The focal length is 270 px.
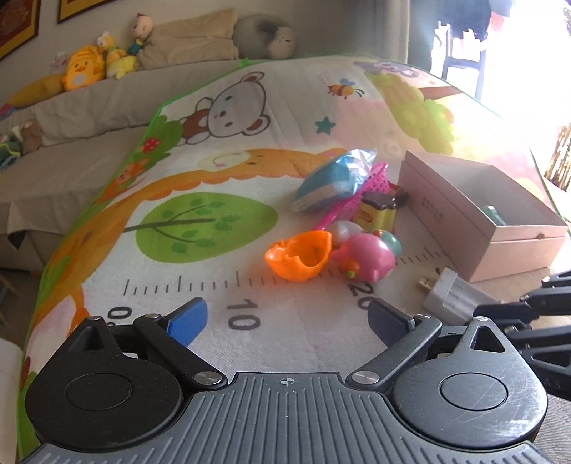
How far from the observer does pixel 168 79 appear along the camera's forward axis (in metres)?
0.959

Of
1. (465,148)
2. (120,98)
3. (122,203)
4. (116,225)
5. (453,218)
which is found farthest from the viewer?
(120,98)

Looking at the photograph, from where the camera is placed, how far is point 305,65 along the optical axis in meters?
0.614

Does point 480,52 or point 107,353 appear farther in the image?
point 480,52

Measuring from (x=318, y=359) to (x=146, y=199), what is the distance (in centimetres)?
30.9

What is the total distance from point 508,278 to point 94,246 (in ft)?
1.622

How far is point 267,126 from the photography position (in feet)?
1.947

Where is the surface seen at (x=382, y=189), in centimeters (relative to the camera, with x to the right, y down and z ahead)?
(11.0, -5.3, 28.9)

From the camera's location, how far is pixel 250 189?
35.7 cm

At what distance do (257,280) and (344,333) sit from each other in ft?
0.277

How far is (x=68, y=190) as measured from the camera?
57.9cm

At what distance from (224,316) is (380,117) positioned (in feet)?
1.723

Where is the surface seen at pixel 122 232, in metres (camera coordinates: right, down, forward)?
(-0.193, -0.004, 0.271)

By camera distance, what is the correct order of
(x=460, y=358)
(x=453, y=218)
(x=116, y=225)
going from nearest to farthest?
(x=460, y=358)
(x=453, y=218)
(x=116, y=225)

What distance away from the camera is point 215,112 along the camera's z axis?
64.8 cm

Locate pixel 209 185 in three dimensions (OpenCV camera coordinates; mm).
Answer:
(-108, -70, 359)

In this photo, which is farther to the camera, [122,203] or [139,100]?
[139,100]

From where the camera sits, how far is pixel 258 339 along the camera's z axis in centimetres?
17.5

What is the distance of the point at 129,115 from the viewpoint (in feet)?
3.317

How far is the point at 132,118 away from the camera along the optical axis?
1020 mm

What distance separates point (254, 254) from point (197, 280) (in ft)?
0.196

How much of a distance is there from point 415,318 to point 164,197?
13.22 inches

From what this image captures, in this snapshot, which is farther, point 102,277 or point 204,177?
point 204,177
